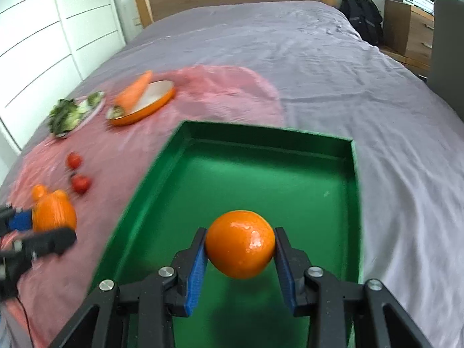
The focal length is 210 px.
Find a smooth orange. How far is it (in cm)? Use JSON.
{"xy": [239, 239], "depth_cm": 9.4}
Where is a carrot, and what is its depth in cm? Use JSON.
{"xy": [126, 100], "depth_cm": 36.3}
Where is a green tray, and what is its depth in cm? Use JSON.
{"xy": [241, 338], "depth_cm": 13.1}
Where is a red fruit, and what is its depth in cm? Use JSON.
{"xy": [80, 182], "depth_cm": 24.5}
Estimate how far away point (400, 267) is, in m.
0.14
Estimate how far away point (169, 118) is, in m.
0.32
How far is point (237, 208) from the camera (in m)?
0.21
